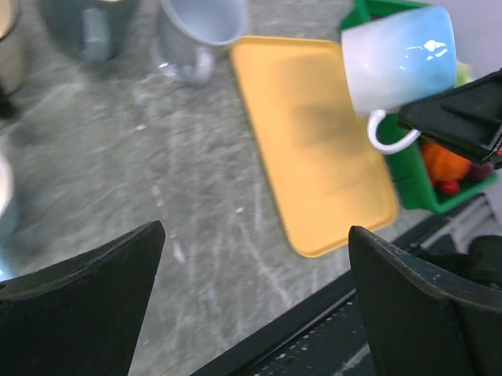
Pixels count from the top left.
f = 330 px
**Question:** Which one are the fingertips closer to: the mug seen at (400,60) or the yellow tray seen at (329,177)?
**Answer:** mug

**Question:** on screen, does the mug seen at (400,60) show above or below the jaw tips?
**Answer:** above

